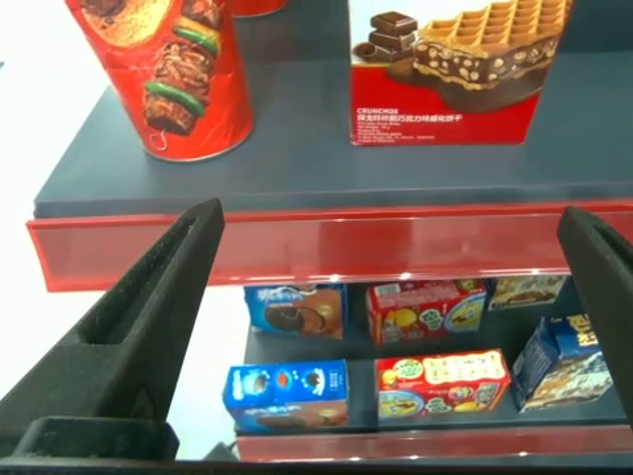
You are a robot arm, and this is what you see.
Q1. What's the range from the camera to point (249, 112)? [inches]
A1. about 9.8 inches

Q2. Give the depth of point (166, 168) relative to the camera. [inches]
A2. about 9.4 inches

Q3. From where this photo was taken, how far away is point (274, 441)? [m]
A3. about 0.493 meters

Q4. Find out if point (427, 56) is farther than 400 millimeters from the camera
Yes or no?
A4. no

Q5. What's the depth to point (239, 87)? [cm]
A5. about 23.2 centimeters

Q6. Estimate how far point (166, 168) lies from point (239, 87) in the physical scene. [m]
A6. about 0.058 meters

